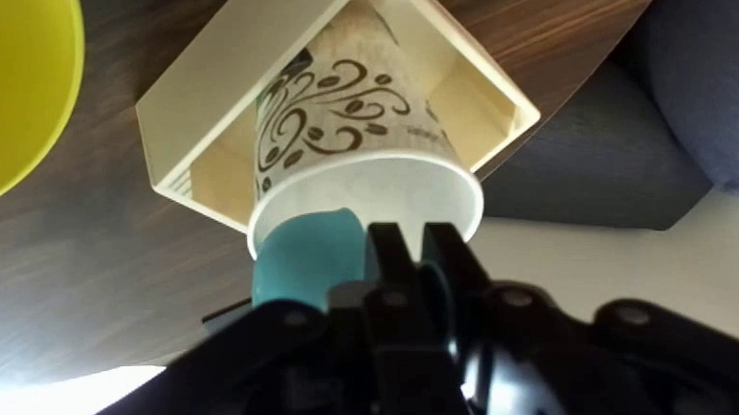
Tell which is farther away: the coffee cup at x=349, y=109 or the surface at x=193, y=395.
=> the coffee cup at x=349, y=109
How far into the scene is the surface at x=385, y=68, counting from the camera, in cm? Don't use digits.
=> twenty-seven centimetres
Of the surface at x=399, y=389 and the surface at x=610, y=211, which sits deeper in the scene?
=> the surface at x=610, y=211
which is nearer, the surface at x=261, y=22 or the surface at x=248, y=336
=> the surface at x=248, y=336
